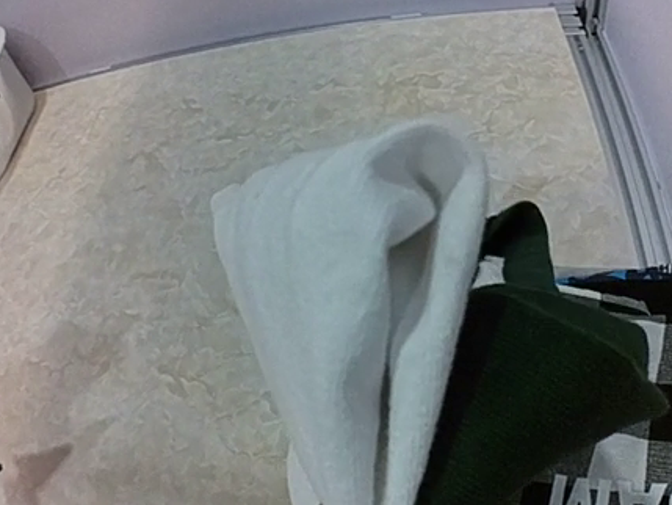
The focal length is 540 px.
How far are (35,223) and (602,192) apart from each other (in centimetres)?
71.3

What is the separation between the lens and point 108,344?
0.546 metres

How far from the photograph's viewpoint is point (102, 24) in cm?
73.7

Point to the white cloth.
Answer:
(351, 312)

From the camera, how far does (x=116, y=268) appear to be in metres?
0.594

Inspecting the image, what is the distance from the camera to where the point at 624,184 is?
1.649 ft

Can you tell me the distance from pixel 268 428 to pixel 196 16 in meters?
0.587

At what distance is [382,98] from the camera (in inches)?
24.40

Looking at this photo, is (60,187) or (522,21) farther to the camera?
(60,187)

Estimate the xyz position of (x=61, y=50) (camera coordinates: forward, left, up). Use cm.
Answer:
(78.6, 47.3, 33.3)

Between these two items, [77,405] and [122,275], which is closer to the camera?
[77,405]

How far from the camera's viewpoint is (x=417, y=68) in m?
0.631

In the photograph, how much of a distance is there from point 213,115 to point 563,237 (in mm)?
458

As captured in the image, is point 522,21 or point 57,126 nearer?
point 522,21

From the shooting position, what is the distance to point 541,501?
0.891 feet

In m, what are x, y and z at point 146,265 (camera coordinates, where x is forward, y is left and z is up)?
(0.583, 0.215, -0.017)

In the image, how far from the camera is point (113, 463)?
0.479 m

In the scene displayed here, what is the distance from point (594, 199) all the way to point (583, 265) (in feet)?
0.248
